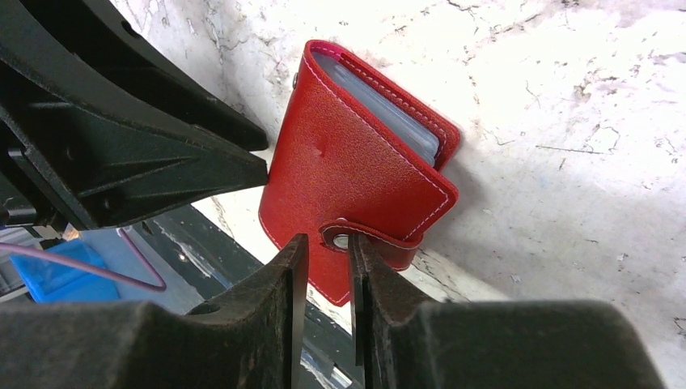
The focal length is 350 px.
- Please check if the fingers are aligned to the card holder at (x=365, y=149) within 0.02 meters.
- no
